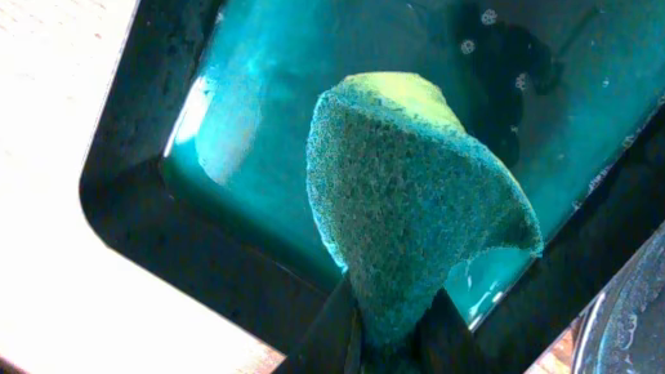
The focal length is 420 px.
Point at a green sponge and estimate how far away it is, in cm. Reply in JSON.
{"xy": [418, 200], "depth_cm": 7.7}
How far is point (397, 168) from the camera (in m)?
0.077
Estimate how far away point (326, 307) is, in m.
0.073
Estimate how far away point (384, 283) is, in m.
0.079
